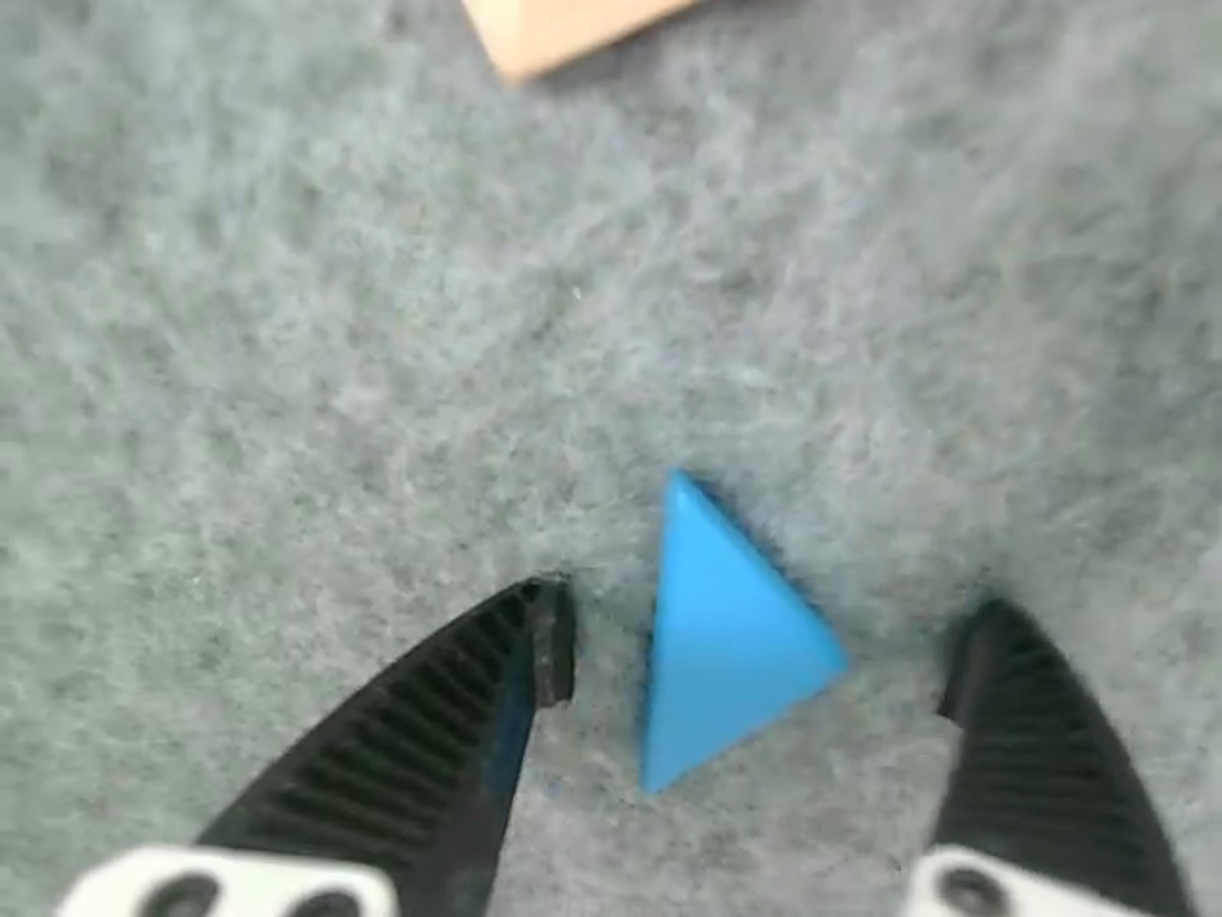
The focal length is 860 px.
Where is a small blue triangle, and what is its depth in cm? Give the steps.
Pixel: (745, 650)
Opposite edges: (653, 630), (841, 648)
Size in pixels = sqrt((841 - 653)**2 + (648 - 630)**2) = 189 px
Real size ~ 2.5 cm
Distance from the camera = focal length * real size / size in pixels = 860 * 2.5 / 189 = 11.4 cm
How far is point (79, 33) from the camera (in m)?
0.09
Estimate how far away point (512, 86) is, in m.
0.09
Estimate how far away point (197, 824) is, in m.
0.14
